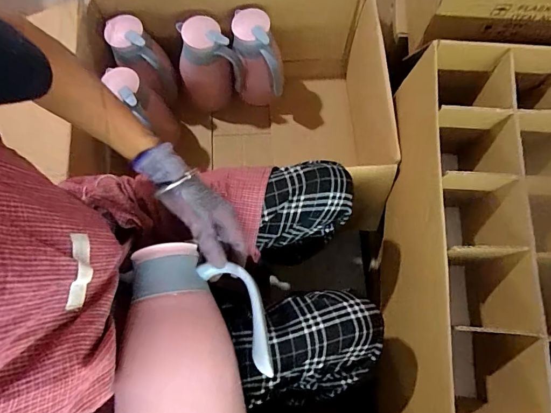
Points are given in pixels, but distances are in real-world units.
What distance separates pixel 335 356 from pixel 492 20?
666 mm

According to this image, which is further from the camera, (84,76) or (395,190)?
(395,190)

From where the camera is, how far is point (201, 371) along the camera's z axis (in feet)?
1.38

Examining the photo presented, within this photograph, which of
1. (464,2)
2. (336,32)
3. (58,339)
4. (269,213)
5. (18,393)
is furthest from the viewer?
(336,32)

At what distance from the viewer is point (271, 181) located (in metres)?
0.53

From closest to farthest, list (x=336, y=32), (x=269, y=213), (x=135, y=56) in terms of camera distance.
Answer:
(x=269, y=213), (x=135, y=56), (x=336, y=32)

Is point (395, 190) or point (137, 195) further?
point (395, 190)

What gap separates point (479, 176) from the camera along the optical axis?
1.972 ft

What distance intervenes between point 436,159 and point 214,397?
0.50 meters

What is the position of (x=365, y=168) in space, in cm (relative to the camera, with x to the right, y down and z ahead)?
(17.0, -7.2, 72.0)

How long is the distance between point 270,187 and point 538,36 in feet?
2.09

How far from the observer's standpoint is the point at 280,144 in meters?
1.03

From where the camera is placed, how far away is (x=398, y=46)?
2.887 ft

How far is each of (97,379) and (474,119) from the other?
63.7 centimetres

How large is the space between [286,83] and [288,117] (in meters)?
0.09

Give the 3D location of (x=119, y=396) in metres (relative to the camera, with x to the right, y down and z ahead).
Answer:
(-0.160, 0.195, 0.387)

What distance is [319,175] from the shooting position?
1.706ft

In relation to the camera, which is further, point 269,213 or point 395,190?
point 395,190

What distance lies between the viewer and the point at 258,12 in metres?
0.84

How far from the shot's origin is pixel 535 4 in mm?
672

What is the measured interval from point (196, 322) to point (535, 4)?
769mm

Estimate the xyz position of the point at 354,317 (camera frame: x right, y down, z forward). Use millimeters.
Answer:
(98, 139, 476)

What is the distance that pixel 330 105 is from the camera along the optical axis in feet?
3.44
